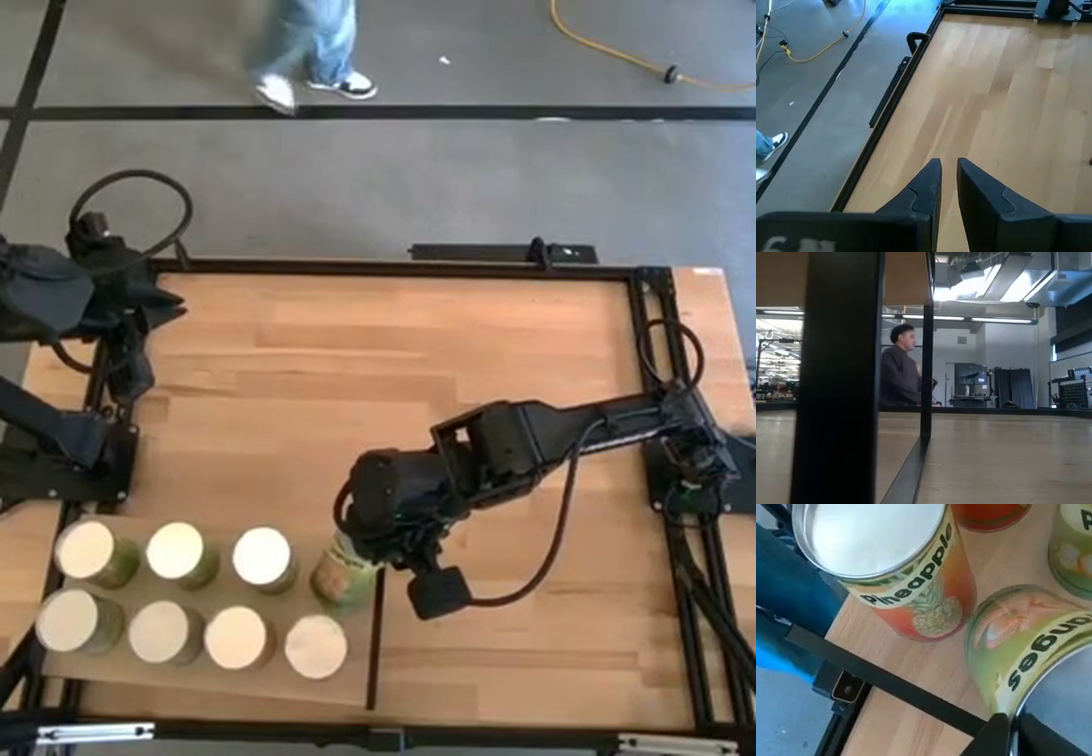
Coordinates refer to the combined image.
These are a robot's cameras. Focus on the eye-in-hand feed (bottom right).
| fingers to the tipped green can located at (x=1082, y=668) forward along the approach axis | 1.5 cm |
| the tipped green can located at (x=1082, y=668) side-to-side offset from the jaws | right: 2.6 cm |
